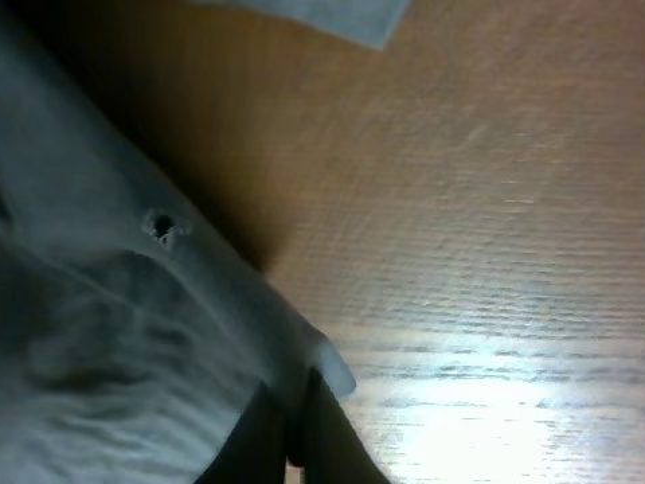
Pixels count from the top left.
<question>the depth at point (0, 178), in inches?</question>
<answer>4.9 in</answer>
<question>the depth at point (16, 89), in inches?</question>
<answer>4.5 in</answer>
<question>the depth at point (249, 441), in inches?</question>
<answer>2.5 in</answer>
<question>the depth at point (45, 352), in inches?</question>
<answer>5.5 in</answer>
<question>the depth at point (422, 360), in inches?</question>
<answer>5.7 in</answer>
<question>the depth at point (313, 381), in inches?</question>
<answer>3.5 in</answer>
